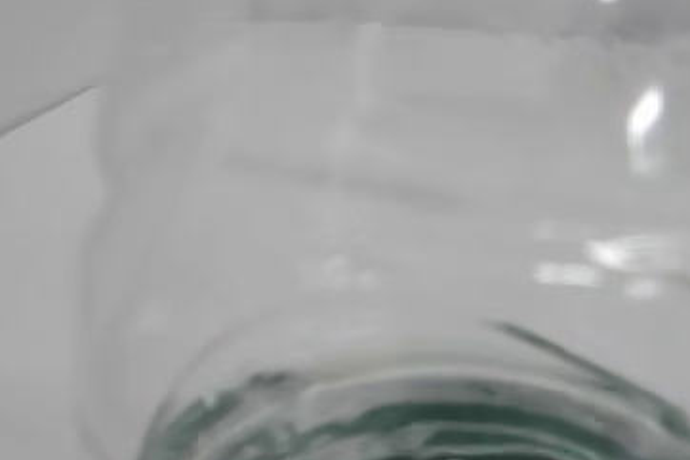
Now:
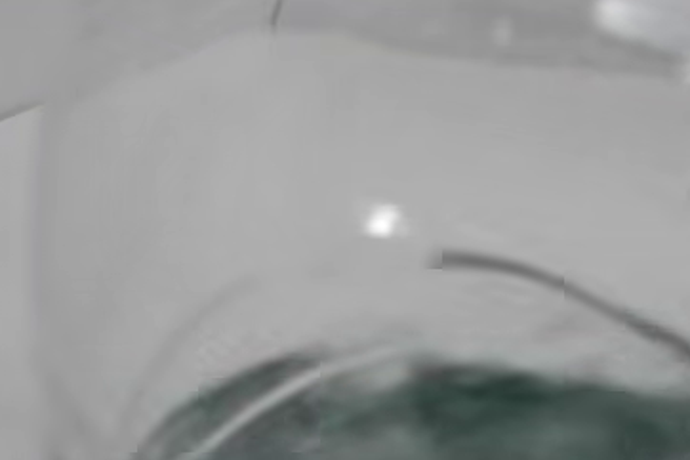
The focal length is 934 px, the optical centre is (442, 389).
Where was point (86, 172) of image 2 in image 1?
[86, 183]
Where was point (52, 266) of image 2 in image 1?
[63, 278]
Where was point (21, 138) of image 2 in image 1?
[20, 153]
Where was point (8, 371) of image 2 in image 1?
[36, 383]
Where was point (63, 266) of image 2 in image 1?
[74, 278]
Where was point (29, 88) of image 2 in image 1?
[22, 103]
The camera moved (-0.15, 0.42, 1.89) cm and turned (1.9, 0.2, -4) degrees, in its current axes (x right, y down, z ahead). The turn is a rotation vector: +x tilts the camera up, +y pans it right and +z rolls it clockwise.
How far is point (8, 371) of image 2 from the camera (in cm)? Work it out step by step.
In image 1: (36, 383)
Lens distortion: small
Corrected for the turn = (36, 383) rotated by (-1.9, -0.2, 4) degrees = (33, 386)
Disparity in x = 33 − 8 = 25 px
Pixels from centre = 33 − 442 = -409 px
Depth = (focal length × move right − pixels from centre × move ahead) / disparity = (934 × (-0.15) − (-409) × 1.89) / 25 = (-140.1 − (-773.01)) / 25 = 632.91 / 25 = 25.3 cm
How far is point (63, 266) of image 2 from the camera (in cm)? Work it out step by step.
In image 1: (74, 278)
Lens distortion: small
Corrected for the turn = (74, 278) rotated by (-1.9, -0.2, 4) degrees = (79, 284)
Disparity in y = 284 − 266 = 18 px
Pixels from centre = 284 − 389 = -105 px
Depth = (focal length × move down − pixels from centre × move ahead) / disparity = (934 × 0.42 − (-105) × 1.89) / 18 = (392.28 − (-198.45)) / 18 = 590.73 / 18 = 32.8 cm
